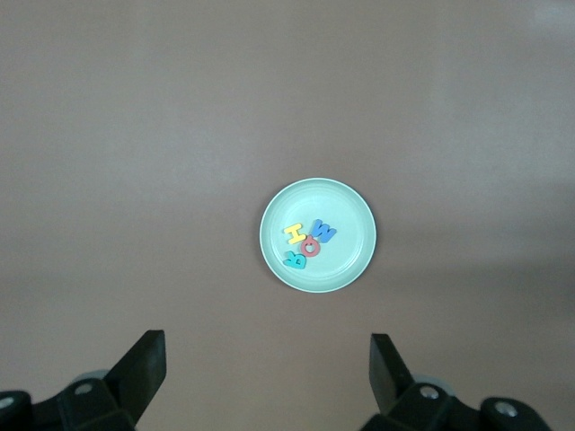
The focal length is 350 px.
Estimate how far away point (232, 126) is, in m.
0.615
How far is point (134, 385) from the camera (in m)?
0.121
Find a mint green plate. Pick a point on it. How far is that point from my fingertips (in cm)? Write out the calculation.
Where the fingertips would meet: pixel (268, 350), depth ≈ 16.4 cm
Mint green plate: pixel (310, 199), depth ≈ 61.6 cm
Forward = object depth - fingertip depth = 61.6 - 16.4 = 45.2 cm
Right of the fingertips ≈ 4.6 cm
Down from the fingertips ≈ -9.7 cm
Distance = √(forward² + right² + down²) = √(45.2² + 4.6² + (-9.7)²) = 46.5 cm
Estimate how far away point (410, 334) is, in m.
0.633
